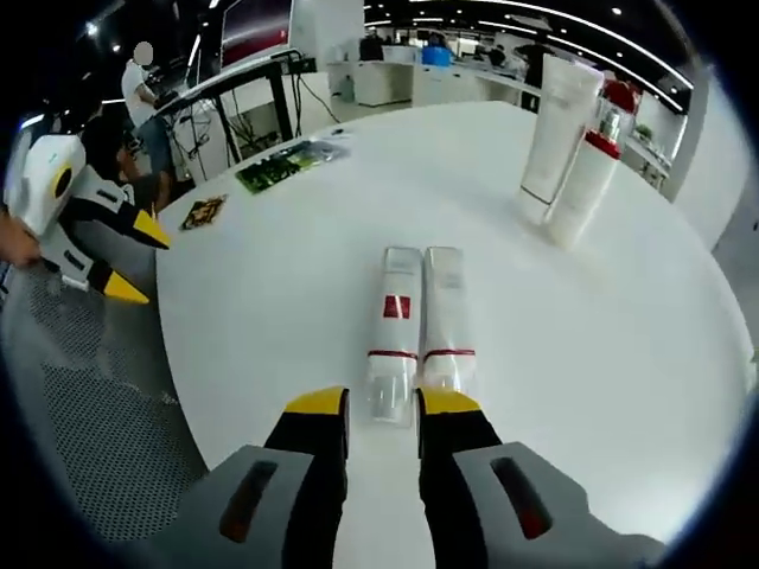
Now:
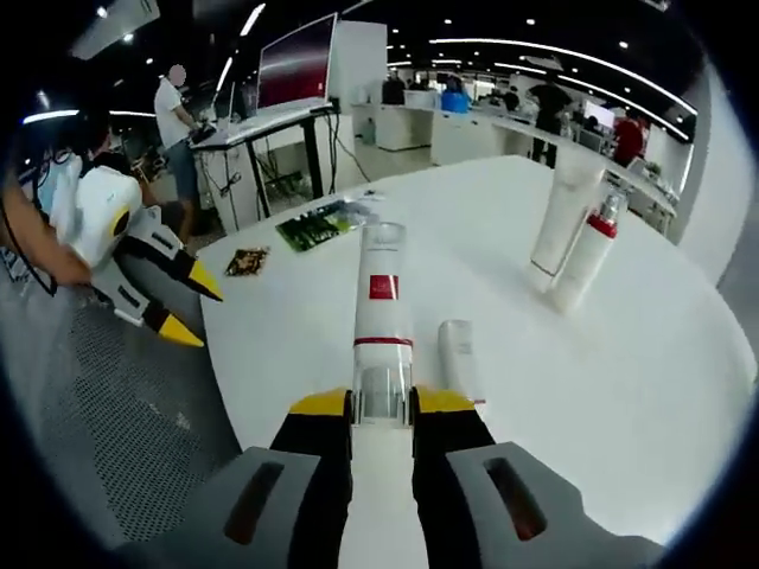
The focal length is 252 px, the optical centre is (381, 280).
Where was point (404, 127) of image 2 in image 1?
[384, 82]
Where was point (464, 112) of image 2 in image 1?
[445, 65]
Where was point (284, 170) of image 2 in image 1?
[259, 132]
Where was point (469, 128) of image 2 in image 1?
[450, 81]
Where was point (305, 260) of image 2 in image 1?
[262, 199]
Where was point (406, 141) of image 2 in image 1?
[386, 96]
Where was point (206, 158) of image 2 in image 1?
[175, 127]
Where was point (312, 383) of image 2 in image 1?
[261, 334]
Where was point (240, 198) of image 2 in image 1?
[210, 160]
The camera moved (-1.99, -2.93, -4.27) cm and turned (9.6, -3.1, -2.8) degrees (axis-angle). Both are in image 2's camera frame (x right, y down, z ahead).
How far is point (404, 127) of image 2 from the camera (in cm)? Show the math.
In image 1: (384, 82)
Lens distortion: too large to triangulate
Depth ≈ 319.1 cm
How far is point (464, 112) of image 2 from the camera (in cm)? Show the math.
In image 1: (445, 65)
Lens distortion: too large to triangulate
Depth ≈ 239.8 cm
